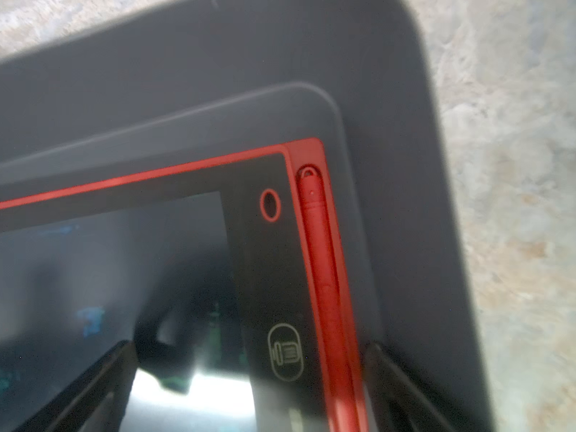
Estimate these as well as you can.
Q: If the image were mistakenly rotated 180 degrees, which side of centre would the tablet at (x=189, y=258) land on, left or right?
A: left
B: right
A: B
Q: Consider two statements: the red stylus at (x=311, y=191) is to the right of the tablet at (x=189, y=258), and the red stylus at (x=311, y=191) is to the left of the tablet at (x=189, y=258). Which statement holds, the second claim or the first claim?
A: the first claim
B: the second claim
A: A
